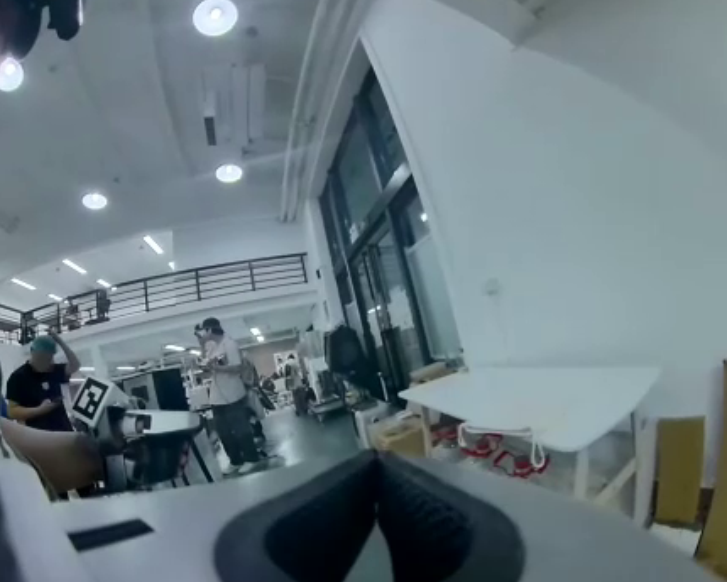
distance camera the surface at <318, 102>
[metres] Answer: ~3.77 meters.
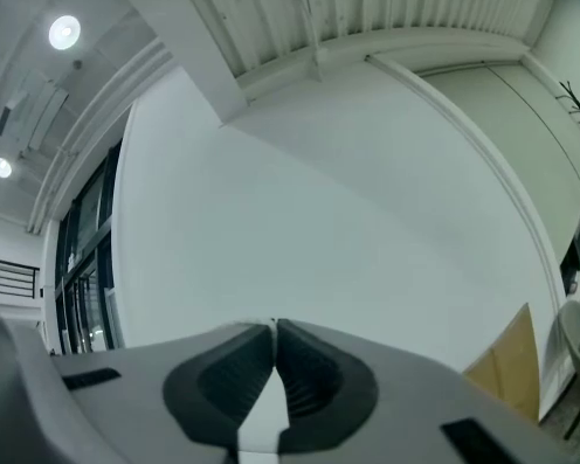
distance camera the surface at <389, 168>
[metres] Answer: ~0.69 meters.
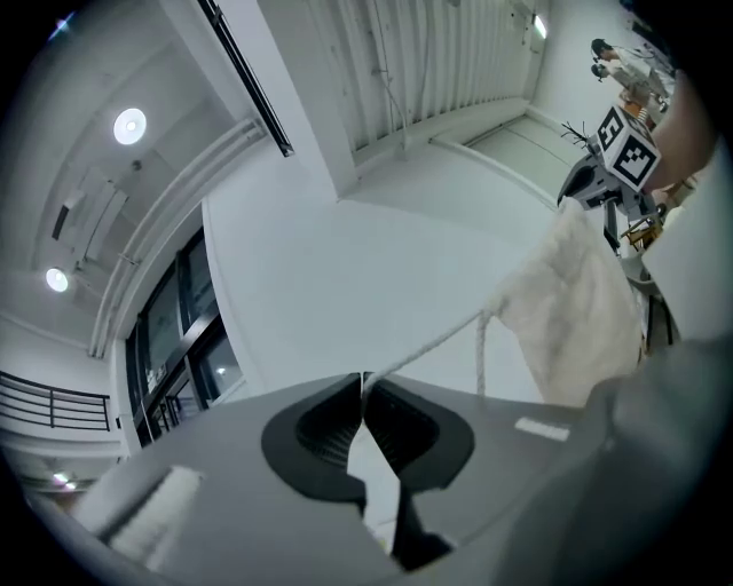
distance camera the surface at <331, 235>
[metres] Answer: ~1.05 meters.
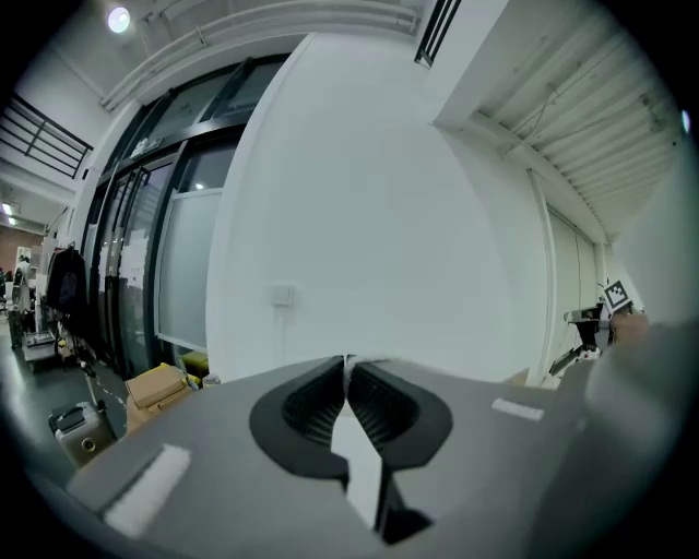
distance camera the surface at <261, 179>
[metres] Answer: ~0.69 meters.
